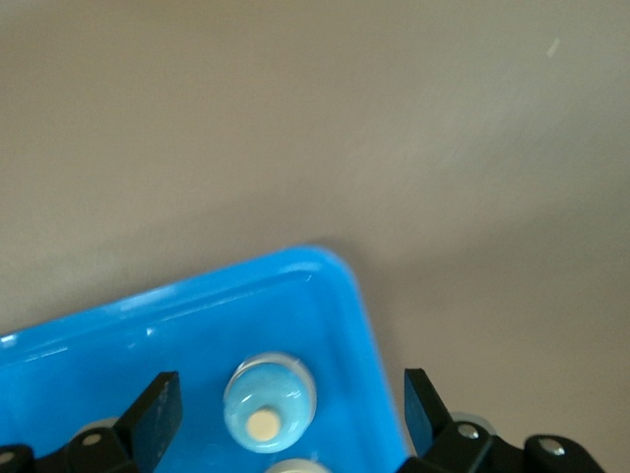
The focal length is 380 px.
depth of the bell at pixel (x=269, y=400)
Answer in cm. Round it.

25 centimeters.

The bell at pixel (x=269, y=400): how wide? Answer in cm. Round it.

It measures about 6 centimeters.

